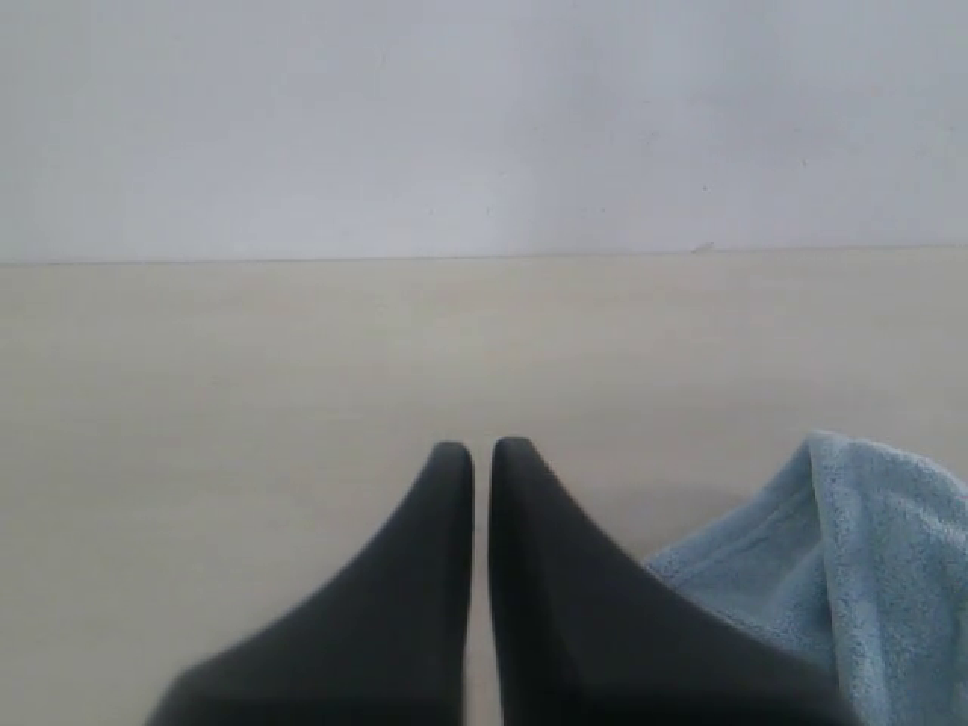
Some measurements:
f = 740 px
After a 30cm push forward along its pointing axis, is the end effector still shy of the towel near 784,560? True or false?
false
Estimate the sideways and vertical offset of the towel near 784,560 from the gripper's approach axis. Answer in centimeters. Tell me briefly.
It's 15.1cm right and 17.0cm down in the gripper's frame.
